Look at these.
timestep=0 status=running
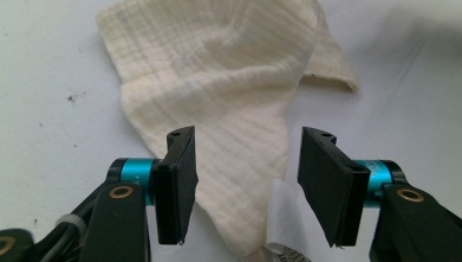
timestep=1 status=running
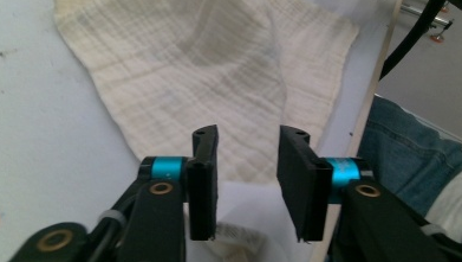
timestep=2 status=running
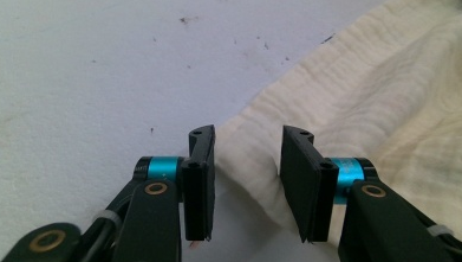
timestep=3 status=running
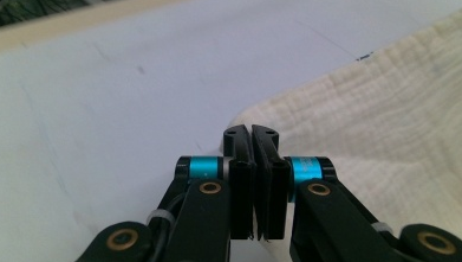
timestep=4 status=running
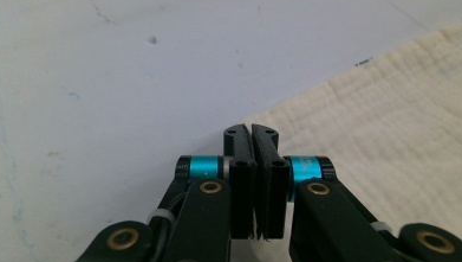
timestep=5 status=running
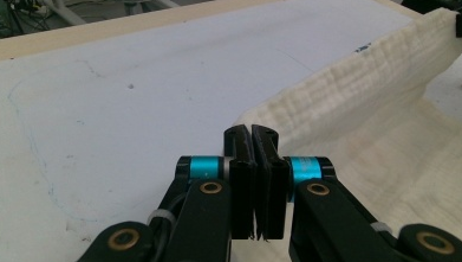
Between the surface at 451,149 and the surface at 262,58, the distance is 8 inches.
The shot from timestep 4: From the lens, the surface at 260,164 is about 3 inches away.
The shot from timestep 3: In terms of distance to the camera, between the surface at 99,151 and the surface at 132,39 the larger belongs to the surface at 132,39.
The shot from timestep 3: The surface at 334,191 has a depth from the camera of 3 inches.
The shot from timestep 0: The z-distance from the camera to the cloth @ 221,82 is 7 inches.
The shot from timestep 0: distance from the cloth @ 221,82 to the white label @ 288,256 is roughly 4 inches
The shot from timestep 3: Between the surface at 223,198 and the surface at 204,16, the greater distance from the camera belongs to the surface at 204,16.
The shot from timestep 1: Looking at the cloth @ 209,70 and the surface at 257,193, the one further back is the cloth @ 209,70.
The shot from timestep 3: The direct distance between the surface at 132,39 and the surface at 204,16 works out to 4 inches.
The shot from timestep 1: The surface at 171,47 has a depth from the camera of 9 inches.
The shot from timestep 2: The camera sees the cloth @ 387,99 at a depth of 5 inches.
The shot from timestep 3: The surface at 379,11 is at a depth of 13 inches.
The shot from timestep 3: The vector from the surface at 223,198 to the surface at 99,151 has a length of 6 inches.
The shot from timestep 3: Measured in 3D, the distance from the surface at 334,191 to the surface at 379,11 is 14 inches.
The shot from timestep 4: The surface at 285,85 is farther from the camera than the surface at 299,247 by 3 inches.
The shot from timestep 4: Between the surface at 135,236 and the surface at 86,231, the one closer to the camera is the surface at 135,236.
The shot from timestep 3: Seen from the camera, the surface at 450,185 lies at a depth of 7 inches.
